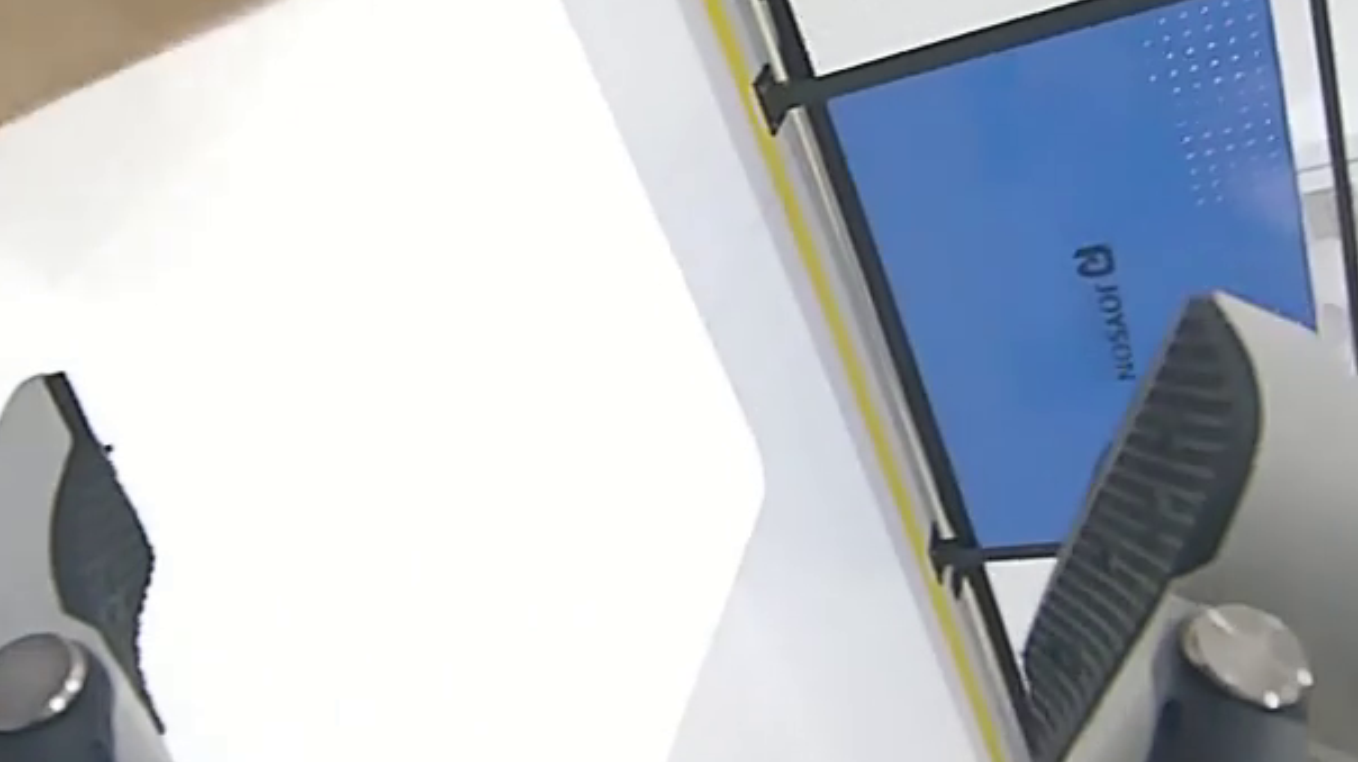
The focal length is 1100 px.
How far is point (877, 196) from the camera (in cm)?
271.7
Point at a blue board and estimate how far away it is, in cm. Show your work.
Pixel: (1048, 196)
Endpoints: (907, 330), (1301, 218)
Size in the image = √((1301 − 907)² + (330 − 218)²) = 410 px
Physical size ≈ 95.8 cm
Depth = focal length × physical size / size in the image = 1100 × 95.8 / 410 = 257.0 cm
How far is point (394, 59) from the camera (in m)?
0.45
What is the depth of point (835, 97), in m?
2.61
